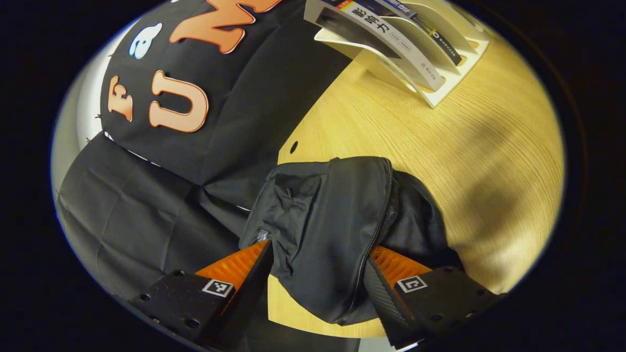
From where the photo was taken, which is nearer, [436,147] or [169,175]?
[436,147]

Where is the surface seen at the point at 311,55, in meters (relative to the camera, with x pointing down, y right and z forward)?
(-0.485, 0.001, 0.466)

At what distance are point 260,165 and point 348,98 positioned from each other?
2.110ft

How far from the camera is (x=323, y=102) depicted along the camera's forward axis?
575 millimetres

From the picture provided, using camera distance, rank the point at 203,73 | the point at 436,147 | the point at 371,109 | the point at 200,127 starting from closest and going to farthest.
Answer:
the point at 436,147 < the point at 371,109 < the point at 203,73 < the point at 200,127

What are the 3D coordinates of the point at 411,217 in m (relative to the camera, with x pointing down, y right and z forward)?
(0.046, 0.097, 0.144)

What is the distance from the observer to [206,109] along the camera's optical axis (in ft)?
1.841

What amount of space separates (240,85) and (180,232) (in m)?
0.865

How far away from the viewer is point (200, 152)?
2.451 ft

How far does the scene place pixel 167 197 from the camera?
709mm

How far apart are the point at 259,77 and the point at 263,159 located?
0.480m

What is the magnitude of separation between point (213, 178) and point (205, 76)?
67.2cm

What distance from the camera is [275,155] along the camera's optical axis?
86.4 centimetres

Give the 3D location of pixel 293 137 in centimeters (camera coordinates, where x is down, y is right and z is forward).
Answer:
(-18.3, -8.0, 70.6)

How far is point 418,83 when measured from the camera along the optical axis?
0.220 meters

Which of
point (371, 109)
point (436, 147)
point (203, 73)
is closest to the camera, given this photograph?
point (436, 147)

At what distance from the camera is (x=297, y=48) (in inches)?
17.03

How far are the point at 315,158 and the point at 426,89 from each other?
33.5cm

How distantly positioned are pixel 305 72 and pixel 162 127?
73.2 cm

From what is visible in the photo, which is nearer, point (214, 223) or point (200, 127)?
point (200, 127)

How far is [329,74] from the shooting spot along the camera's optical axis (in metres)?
0.547

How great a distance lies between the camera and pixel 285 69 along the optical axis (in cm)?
49.8

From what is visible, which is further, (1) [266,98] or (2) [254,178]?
(2) [254,178]
